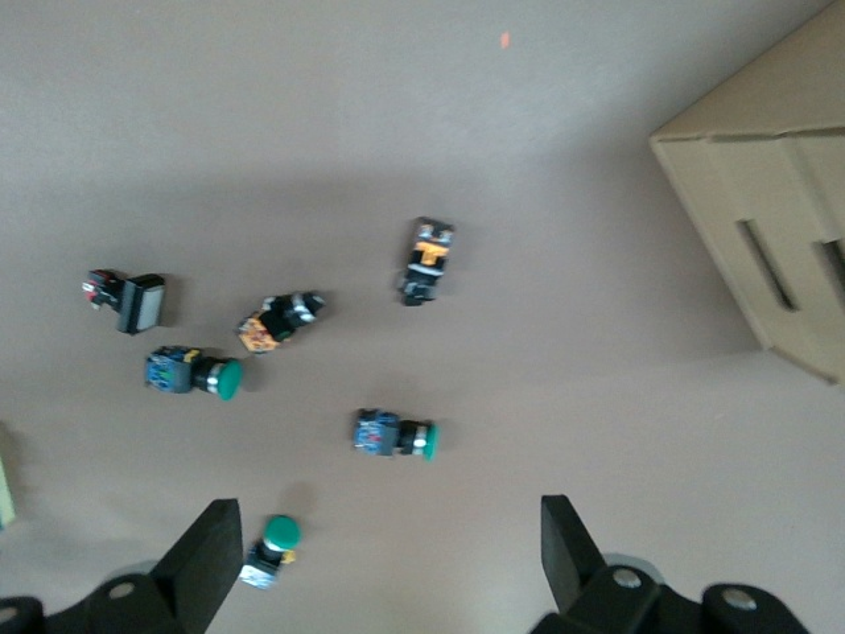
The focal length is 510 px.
The distance separating the cardboard box located at (753, 159) from the fingertips is 30cm.
